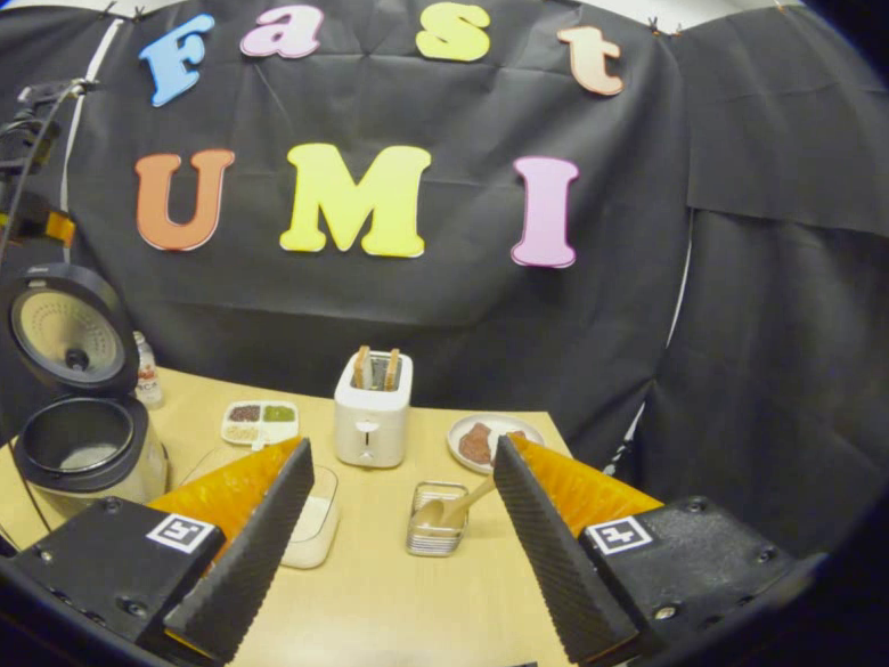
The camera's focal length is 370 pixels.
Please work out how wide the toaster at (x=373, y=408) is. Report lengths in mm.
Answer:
117 millimetres or so.
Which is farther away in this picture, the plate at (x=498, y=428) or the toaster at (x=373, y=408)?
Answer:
The plate is farther.
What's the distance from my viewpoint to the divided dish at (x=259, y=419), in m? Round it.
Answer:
It's about 0.71 metres away.
